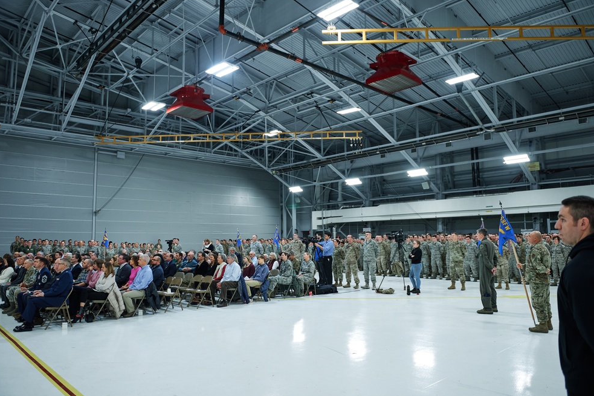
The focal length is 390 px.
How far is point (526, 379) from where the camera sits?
13.4 feet

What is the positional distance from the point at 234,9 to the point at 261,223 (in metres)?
15.6

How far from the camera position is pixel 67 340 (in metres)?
6.07

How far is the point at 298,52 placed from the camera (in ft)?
48.9

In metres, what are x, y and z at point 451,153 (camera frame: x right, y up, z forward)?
(8.69, 2.48, 21.80)

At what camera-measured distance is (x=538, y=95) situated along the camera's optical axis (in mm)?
17389

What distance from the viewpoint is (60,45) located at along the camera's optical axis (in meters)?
13.2

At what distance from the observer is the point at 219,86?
1867cm

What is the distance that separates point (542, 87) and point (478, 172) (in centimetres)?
558

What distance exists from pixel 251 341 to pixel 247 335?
450 millimetres

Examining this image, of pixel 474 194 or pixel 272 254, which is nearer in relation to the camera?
pixel 272 254

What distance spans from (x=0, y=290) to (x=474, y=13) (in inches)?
643

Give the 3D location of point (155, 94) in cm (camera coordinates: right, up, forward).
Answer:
(-659, 481, 1805)

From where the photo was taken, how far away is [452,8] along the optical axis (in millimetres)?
12204

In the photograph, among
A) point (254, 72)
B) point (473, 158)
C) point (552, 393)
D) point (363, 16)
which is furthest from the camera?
point (473, 158)

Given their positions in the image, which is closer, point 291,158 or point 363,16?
point 363,16

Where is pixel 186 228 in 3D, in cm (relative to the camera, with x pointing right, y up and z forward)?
(-653, -182, 2287)

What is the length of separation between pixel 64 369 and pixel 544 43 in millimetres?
16019

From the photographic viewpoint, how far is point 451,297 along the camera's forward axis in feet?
33.4

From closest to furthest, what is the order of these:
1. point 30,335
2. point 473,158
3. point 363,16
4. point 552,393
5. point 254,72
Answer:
point 552,393, point 30,335, point 363,16, point 254,72, point 473,158

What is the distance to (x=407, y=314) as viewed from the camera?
787cm

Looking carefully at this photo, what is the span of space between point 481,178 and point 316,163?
9.09m

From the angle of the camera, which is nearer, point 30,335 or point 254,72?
point 30,335
